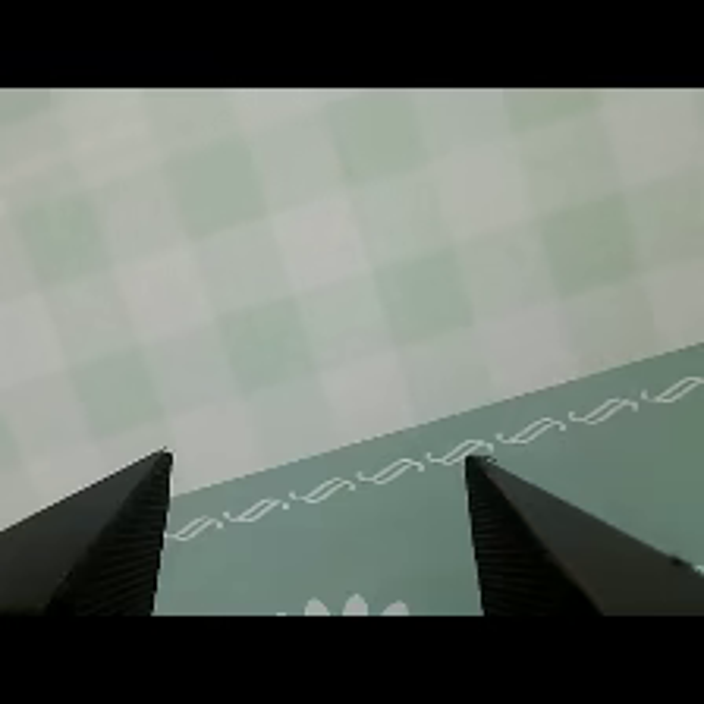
(1) How far is the surface at [592, 319] from where the picture was taken? Use centimeters. Leave out the unit.
Solution: 34.9
(2) what depth is the surface at [438, 231] at
Use centimeters. Leave out the unit.
Solution: 34.6
(3) Estimate the camera's range to the surface at [623, 196]. Use centimeters. Leave out the unit.
Solution: 33.8
(4) Has the surface at [451, 275] got more than 70 centimetres of space between it and the camera?
Solution: no
